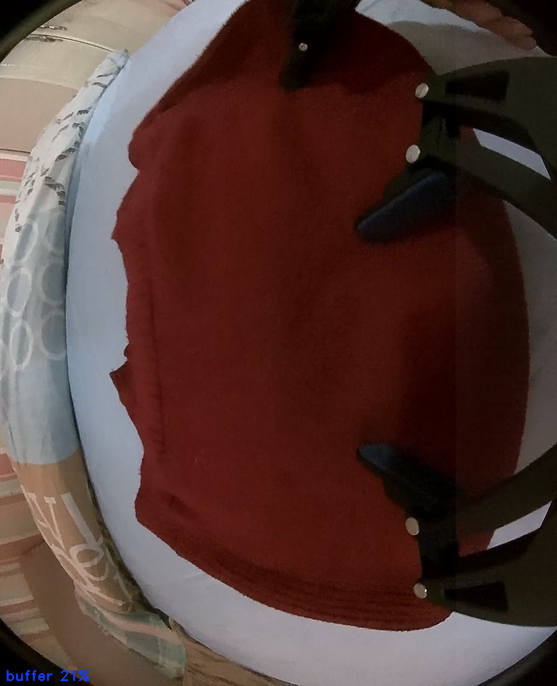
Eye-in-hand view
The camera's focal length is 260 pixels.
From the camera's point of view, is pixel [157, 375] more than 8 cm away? yes
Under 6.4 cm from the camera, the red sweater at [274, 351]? no
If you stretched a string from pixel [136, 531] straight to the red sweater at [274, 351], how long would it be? 41.0 cm
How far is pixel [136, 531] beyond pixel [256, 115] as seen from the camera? 17.9 cm
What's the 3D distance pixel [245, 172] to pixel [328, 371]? 10.8 cm
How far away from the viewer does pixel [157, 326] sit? 14.8 cm
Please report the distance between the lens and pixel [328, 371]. 10.7 cm
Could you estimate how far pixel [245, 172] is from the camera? 11.7 cm
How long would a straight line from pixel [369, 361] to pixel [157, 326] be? 12.1 cm
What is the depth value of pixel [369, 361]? 9.9 cm
